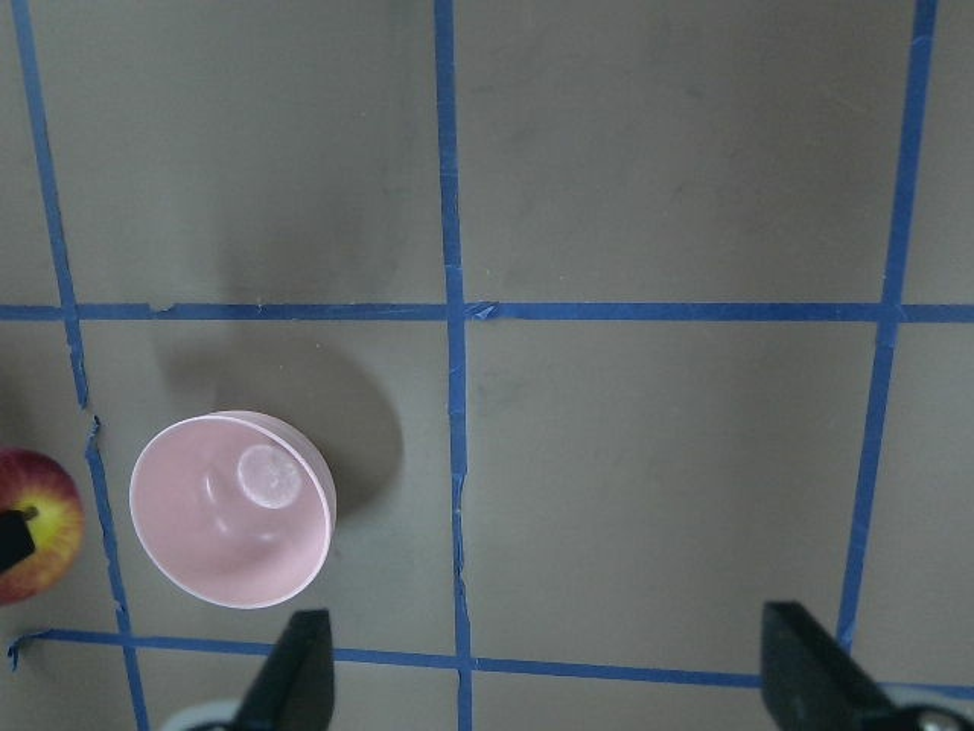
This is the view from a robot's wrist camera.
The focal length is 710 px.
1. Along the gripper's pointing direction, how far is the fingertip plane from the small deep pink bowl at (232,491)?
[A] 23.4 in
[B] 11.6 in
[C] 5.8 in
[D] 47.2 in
B
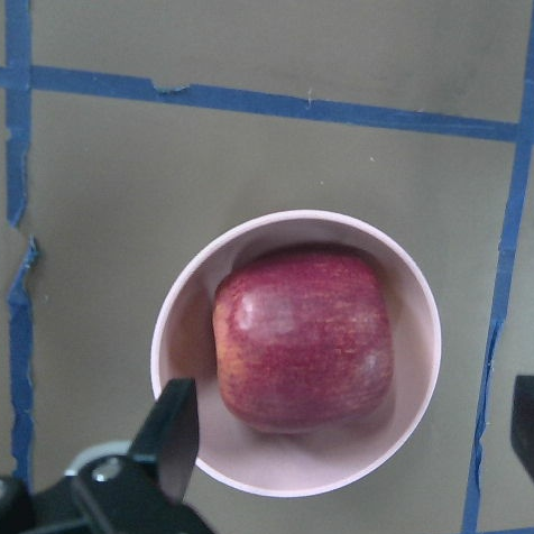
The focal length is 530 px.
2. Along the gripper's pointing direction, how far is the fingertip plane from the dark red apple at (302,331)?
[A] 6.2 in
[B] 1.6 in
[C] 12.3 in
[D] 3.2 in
B
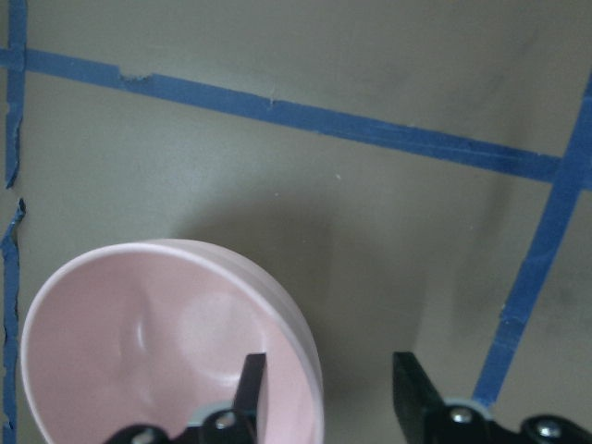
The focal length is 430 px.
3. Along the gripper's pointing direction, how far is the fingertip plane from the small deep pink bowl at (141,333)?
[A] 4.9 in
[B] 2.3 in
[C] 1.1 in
B
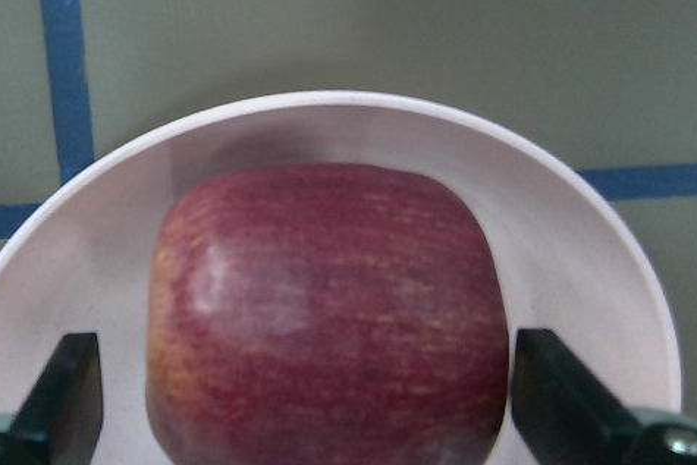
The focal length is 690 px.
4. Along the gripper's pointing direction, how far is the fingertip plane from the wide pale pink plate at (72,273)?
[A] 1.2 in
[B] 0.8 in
B
